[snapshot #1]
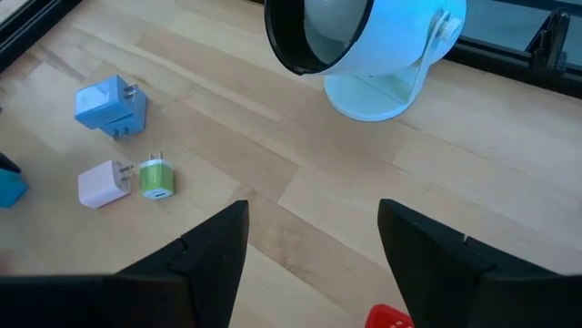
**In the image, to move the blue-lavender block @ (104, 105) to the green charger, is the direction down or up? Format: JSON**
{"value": "down"}

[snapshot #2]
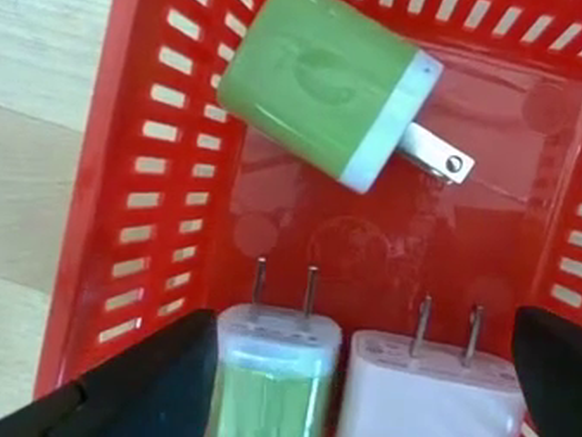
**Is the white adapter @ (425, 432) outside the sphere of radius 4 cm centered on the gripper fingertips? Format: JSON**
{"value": false}

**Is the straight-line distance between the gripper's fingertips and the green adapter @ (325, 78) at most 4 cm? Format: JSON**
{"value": false}

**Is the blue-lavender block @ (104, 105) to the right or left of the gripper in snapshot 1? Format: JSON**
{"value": "left"}

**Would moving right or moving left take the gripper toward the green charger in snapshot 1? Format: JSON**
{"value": "left"}

